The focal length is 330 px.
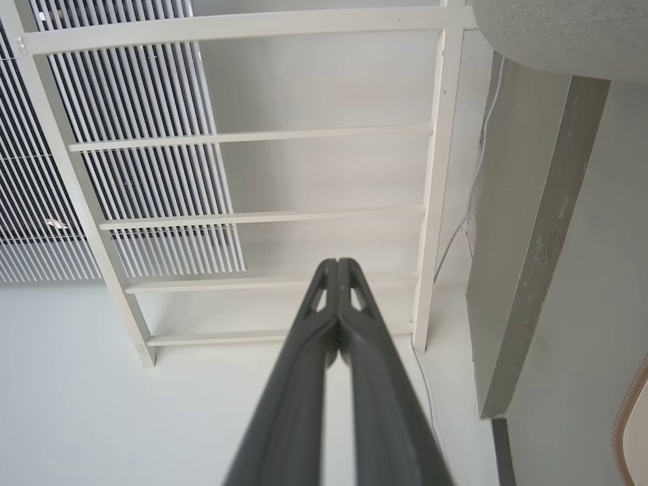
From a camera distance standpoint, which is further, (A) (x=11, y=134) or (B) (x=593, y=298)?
(A) (x=11, y=134)

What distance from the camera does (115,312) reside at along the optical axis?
110.3 cm

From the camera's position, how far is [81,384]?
1.026 metres

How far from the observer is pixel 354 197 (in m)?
1.037

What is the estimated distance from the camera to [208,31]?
62.0 centimetres

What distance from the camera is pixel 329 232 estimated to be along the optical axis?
1.077 metres

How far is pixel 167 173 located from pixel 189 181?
5.3 centimetres

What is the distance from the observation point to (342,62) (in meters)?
0.857

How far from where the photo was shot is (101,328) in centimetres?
108.6

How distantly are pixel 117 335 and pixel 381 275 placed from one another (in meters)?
0.883

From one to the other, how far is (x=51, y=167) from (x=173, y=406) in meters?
0.782

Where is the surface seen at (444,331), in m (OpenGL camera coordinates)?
(0.374, -0.273, -1.015)

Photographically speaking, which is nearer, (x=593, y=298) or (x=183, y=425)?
(x=593, y=298)

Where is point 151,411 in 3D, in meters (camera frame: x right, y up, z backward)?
(-0.522, -0.511, -0.990)

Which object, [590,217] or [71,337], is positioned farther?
[71,337]

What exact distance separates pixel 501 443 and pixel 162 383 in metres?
1.026

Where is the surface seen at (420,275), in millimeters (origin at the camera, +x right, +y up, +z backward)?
(258, -87, -873)

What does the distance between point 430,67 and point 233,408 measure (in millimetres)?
1113

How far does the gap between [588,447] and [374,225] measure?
0.730 metres

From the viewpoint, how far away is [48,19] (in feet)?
2.080

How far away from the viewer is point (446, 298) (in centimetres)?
104.1
